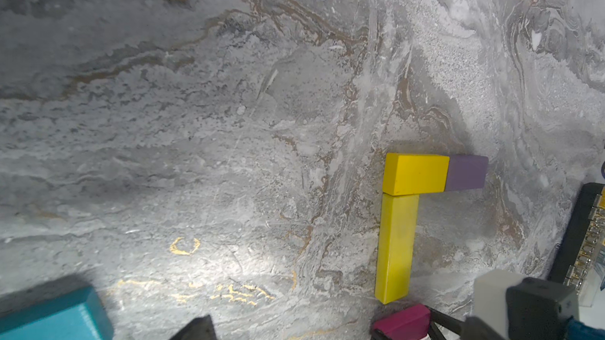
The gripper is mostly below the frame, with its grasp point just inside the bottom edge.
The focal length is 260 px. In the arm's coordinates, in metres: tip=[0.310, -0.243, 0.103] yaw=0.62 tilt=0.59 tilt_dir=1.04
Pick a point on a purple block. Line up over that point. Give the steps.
Purple block: pixel (467, 171)
Where the gripper would land: (264, 239)
Error right in the image ≈ 0.186 m
Error up in the image ≈ 0.026 m
Image right, in the arm's axes = (cos(yaw), sin(yaw)) = (cos(0.62), sin(0.62)) = (0.814, 0.581)
Image up, in the arm's axes = (-sin(yaw), cos(yaw)) = (-0.581, 0.814)
Move = error right * image right + error up * image up = 0.186 * (0.814, 0.581) + 0.026 * (-0.581, 0.814) = (0.136, 0.129) m
Target = tip + move = (0.310, -0.243) + (0.136, 0.129) = (0.446, -0.114) m
Distance to move = sqrt(0.136^2 + 0.129^2) = 0.187 m
Lined up before moving (within 0.02 m)? 0.187 >= 0.02, so no
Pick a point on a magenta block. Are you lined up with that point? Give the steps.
Magenta block: pixel (402, 324)
Where the gripper would land: (264, 239)
Error right in the image ≈ 0.116 m
Error up in the image ≈ -0.100 m
Image right, in the arm's axes = (cos(yaw), sin(yaw)) = (cos(0.62), sin(0.62)) = (0.814, 0.581)
Image up, in the arm's axes = (-sin(yaw), cos(yaw)) = (-0.581, 0.814)
Move = error right * image right + error up * image up = 0.116 * (0.814, 0.581) + (-0.100) * (-0.581, 0.814) = (0.153, -0.014) m
Target = tip + move = (0.310, -0.243) + (0.153, -0.014) = (0.463, -0.257) m
Distance to move = sqrt(0.153^2 + (-0.014)^2) = 0.154 m
Lined up (within 0.02 m)? 0.154 >= 0.02, so no
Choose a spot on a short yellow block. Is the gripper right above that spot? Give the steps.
Short yellow block: pixel (415, 174)
Where the gripper would land: (264, 239)
Error right in the image ≈ 0.118 m
Error up in the image ≈ 0.030 m
Image right, in the arm's axes = (cos(yaw), sin(yaw)) = (cos(0.62), sin(0.62)) = (0.814, 0.581)
Image up, in the arm's axes = (-sin(yaw), cos(yaw)) = (-0.581, 0.814)
Move = error right * image right + error up * image up = 0.118 * (0.814, 0.581) + 0.030 * (-0.581, 0.814) = (0.079, 0.093) m
Target = tip + move = (0.310, -0.243) + (0.079, 0.093) = (0.389, -0.150) m
Distance to move = sqrt(0.079^2 + 0.093^2) = 0.122 m
Lined up (within 0.02 m)? 0.122 >= 0.02, so no
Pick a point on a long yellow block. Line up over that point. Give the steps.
Long yellow block: pixel (396, 248)
Where the gripper would land: (264, 239)
Error right in the image ≈ 0.103 m
Error up in the image ≈ -0.026 m
Image right, in the arm's axes = (cos(yaw), sin(yaw)) = (cos(0.62), sin(0.62)) = (0.814, 0.581)
Image up, in the arm's axes = (-sin(yaw), cos(yaw)) = (-0.581, 0.814)
Move = error right * image right + error up * image up = 0.103 * (0.814, 0.581) + (-0.026) * (-0.581, 0.814) = (0.099, 0.039) m
Target = tip + move = (0.310, -0.243) + (0.099, 0.039) = (0.409, -0.204) m
Distance to move = sqrt(0.099^2 + 0.039^2) = 0.106 m
Lined up before moving (within 0.02 m)? 0.106 >= 0.02, so no
